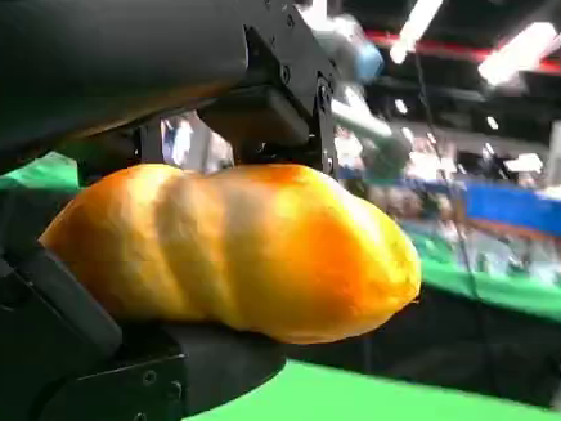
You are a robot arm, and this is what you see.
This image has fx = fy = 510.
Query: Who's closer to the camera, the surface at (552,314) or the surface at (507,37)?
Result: The surface at (552,314)
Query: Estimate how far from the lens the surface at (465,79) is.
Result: 547 centimetres
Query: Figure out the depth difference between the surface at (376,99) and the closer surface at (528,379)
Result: 468 centimetres
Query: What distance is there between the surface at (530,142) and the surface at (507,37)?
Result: 112 centimetres
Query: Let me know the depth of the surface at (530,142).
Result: 540 centimetres
